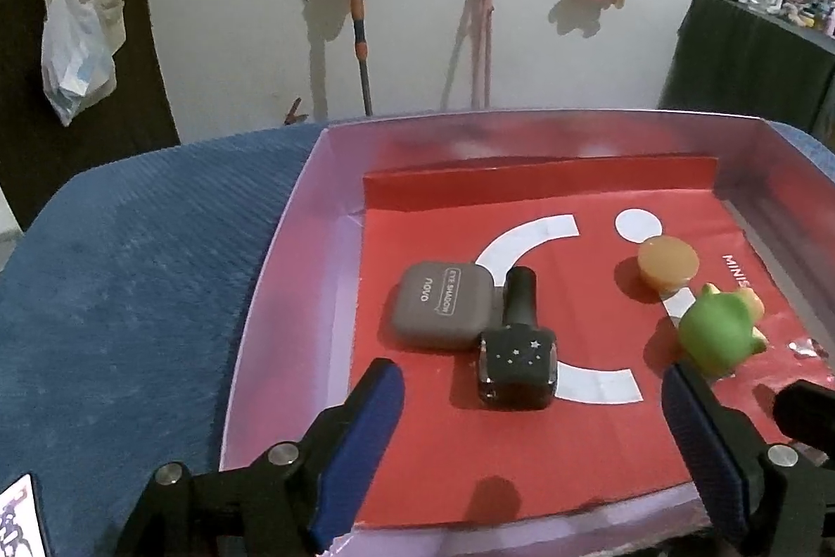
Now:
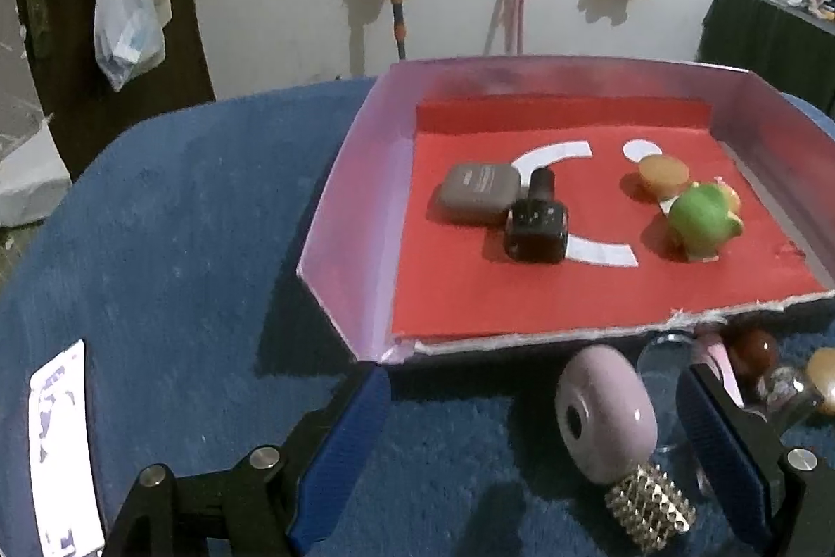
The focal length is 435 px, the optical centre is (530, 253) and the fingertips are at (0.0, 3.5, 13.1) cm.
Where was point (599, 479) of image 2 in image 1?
out of view
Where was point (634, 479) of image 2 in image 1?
out of view
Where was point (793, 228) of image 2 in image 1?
[813, 316]
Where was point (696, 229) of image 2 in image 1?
[713, 352]
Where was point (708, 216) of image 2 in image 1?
[729, 337]
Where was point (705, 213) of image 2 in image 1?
[725, 333]
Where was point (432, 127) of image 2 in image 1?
[384, 204]
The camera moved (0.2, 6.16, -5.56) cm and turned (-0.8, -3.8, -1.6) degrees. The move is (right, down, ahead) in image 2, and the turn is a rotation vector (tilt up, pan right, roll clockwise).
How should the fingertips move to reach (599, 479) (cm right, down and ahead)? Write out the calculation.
Match in image 1: out of view, so can't triangulate
Depth by eye ≈ 14.4 cm
Right of the camera ≈ 2.6 cm
Down from the camera ≈ 8.4 cm
Offset = (right, down, depth) − fingertips = (2.6, 8.4, 14.4) − (0.0, 3.5, 13.1) = (2.6, 4.9, 1.3) cm
Between the fingers? no
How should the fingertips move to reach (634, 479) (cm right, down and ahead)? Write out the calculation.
Match in image 1: out of view, so can't triangulate
Depth by eye ≈ 13.7 cm
Right of the camera ≈ 3.7 cm
Down from the camera ≈ 8.1 cm
Offset = (right, down, depth) − fingertips = (3.7, 8.1, 13.7) − (0.0, 3.5, 13.1) = (3.7, 4.6, 0.6) cm
Between the fingers? no
